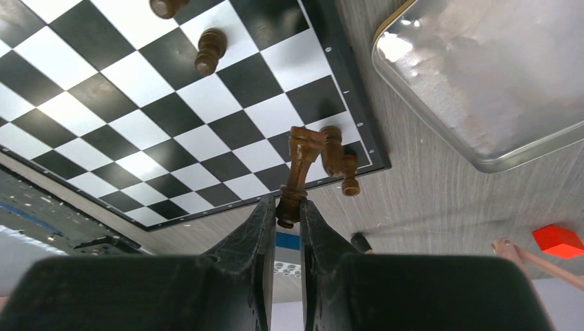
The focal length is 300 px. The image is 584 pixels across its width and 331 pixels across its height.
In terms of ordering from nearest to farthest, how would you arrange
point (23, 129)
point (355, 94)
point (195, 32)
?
point (195, 32), point (355, 94), point (23, 129)

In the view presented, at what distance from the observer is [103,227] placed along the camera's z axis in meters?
0.374

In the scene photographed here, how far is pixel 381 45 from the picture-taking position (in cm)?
18.3

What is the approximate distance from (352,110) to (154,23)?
13.0 cm

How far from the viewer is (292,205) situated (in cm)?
13.8

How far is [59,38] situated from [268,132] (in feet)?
0.439

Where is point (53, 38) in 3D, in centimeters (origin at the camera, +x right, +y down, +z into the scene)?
(-13.5, -7.2, 16.5)

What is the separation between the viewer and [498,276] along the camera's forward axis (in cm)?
3.2

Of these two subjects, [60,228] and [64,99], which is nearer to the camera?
[64,99]

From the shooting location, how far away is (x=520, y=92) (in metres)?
0.207

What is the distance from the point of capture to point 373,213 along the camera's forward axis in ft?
1.121

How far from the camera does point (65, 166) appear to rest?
0.253m

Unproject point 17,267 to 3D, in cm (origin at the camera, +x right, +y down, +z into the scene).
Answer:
(-43.4, 15.8, 46.5)

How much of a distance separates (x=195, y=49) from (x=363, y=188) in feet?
0.672

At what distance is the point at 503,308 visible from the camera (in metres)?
0.030

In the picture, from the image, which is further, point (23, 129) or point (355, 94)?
point (23, 129)

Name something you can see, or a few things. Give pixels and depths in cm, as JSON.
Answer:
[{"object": "dark brown wooden chessman", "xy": [297, 165], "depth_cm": 13.9}]

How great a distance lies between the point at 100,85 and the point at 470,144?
28.3cm
